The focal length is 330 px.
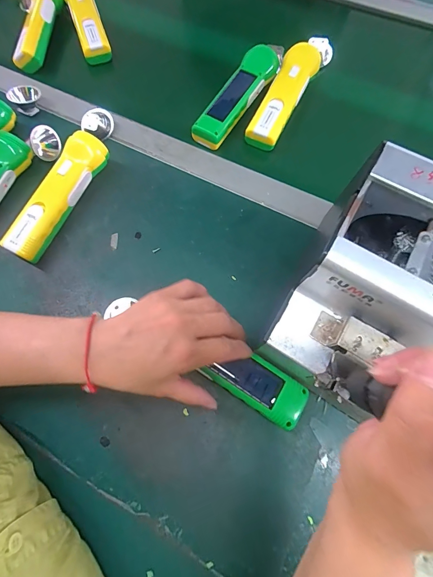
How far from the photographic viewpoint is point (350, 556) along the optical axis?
0.188m

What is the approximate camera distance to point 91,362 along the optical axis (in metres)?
0.247

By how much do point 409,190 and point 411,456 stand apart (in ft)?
0.612

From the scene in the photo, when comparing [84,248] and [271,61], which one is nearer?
[84,248]

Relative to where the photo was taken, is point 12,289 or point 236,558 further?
point 12,289

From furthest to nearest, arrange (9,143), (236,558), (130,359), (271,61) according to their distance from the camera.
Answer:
(271,61) > (9,143) > (236,558) > (130,359)

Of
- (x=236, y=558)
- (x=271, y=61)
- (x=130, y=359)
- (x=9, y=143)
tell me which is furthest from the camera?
(x=271, y=61)

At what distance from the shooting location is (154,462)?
1.060ft

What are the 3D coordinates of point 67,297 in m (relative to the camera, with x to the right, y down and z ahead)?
(-0.170, 0.008, 0.359)

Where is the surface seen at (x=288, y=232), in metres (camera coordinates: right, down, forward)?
(0.080, -0.066, 0.377)

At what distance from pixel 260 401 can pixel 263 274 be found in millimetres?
129

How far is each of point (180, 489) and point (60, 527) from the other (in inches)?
4.02

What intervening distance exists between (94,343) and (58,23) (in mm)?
532

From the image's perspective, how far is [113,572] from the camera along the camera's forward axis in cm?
30.1

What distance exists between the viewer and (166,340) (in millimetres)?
250

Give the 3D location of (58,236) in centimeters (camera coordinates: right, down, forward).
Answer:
(-19.0, -6.4, 36.9)

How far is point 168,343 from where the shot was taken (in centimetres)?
24.9

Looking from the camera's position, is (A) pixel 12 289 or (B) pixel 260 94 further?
(B) pixel 260 94

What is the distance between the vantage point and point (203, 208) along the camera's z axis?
392 millimetres

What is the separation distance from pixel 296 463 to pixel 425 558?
115 millimetres

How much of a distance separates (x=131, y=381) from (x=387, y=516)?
0.547 ft

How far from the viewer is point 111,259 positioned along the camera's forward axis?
37.3 centimetres

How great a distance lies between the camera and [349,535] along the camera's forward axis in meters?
0.190
